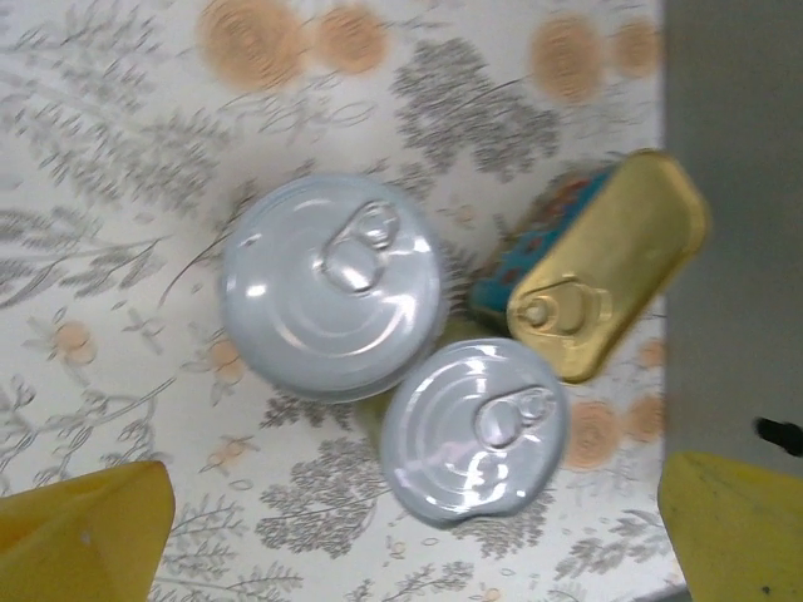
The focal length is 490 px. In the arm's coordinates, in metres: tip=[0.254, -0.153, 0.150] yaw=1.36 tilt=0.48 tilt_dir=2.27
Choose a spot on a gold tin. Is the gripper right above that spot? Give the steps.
Gold tin: pixel (575, 304)
Where the gripper would land: (346, 389)
Gap right in the image: about 0.096 m
Gap up in the image: about 0.024 m
Image right, in the arm's axes = (cos(yaw), sin(yaw)) = (cos(1.36), sin(1.36)) = (0.209, 0.978)
Image up, in the arm's axes = (-sin(yaw), cos(yaw)) = (-0.978, 0.209)
Move = gap right * image right + gap up * image up = 0.096 * (0.209, 0.978) + 0.024 * (-0.978, 0.209) = (-0.003, 0.099) m
Target = tip + move = (0.254, -0.153) + (-0.003, 0.099) = (0.251, -0.054) m
Length of the move = sqrt((-0.003)^2 + 0.099^2) = 0.099 m
Lined up (within 0.02 m)? 0.099 >= 0.02, so no
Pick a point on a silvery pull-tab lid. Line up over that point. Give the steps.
Silvery pull-tab lid: pixel (474, 429)
Where the gripper would land: (346, 389)
Gap right in the image: about 0.046 m
Gap up in the image: about -0.020 m
Image right, in the arm's axes = (cos(yaw), sin(yaw)) = (cos(1.36), sin(1.36)) = (0.209, 0.978)
Image up, in the arm's axes = (-sin(yaw), cos(yaw)) = (-0.978, 0.209)
Move = gap right * image right + gap up * image up = 0.046 * (0.209, 0.978) + (-0.020) * (-0.978, 0.209) = (0.029, 0.041) m
Target = tip + move = (0.254, -0.153) + (0.029, 0.041) = (0.283, -0.112) m
Length of the move = sqrt(0.029^2 + 0.041^2) = 0.050 m
Already lined up (within 0.02 m)? 0.050 >= 0.02, so no
